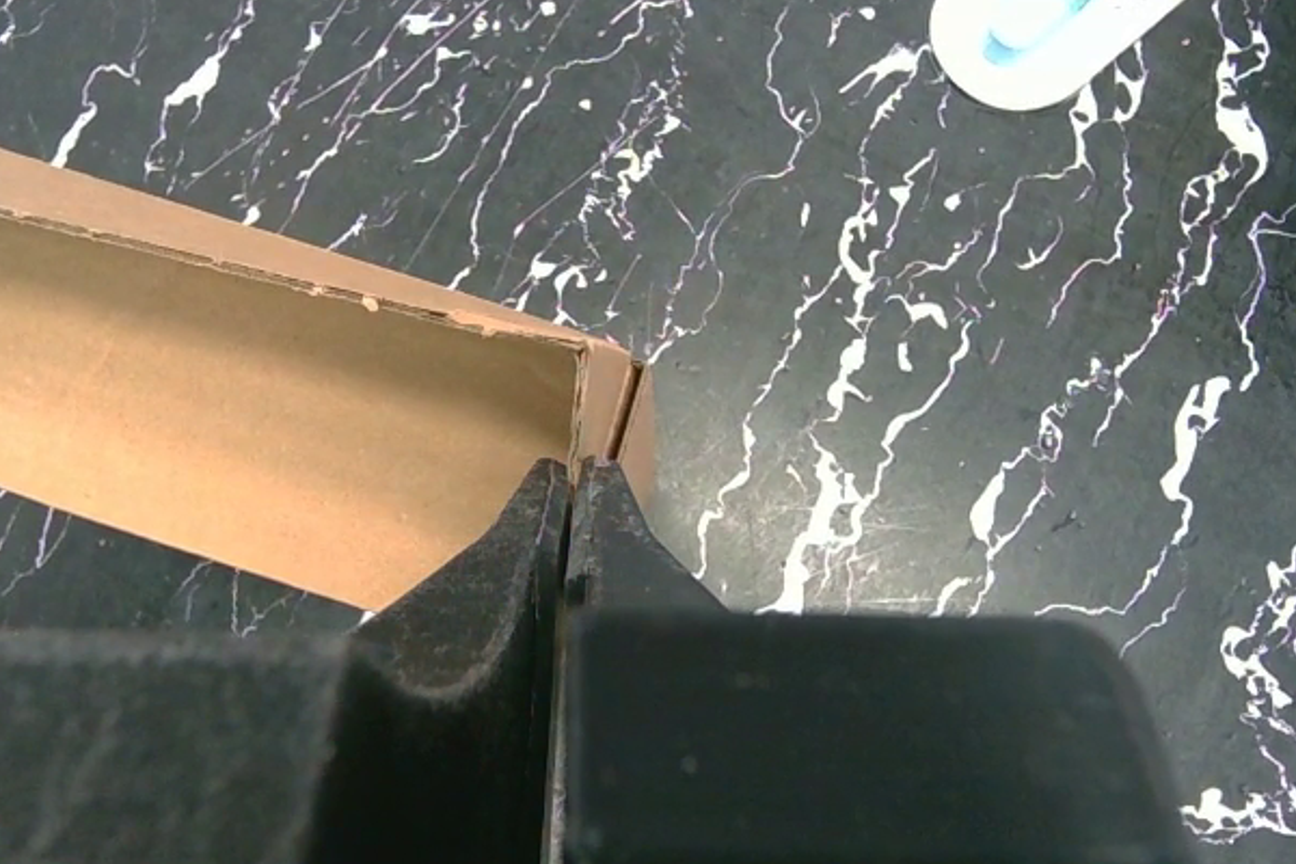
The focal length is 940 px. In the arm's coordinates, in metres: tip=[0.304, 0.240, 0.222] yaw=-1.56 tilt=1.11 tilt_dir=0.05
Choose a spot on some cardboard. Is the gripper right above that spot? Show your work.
Cardboard: pixel (197, 381)
Going straight down, the gripper lands at: (637, 546)
Offset right in the image ≈ -0.082 m
Offset up in the image ≈ 0.026 m
Image right, in the arm's axes = (cos(yaw), sin(yaw)) = (cos(-1.56), sin(-1.56)) = (0.011, -1.000)
Image up, in the arm's axes = (-sin(yaw), cos(yaw)) = (1.000, 0.011)
Move = offset right × image right + offset up × image up = -0.082 × (0.011, -1.000) + 0.026 × (1.000, 0.011) = (0.025, 0.082) m
Target = tip + move = (0.304, 0.240) + (0.025, 0.082) = (0.329, 0.322) m
Length of the move = √(0.025² + 0.082²) = 0.086 m
Lined up (within 0.02 m)? 0.086 ≥ 0.02, so no
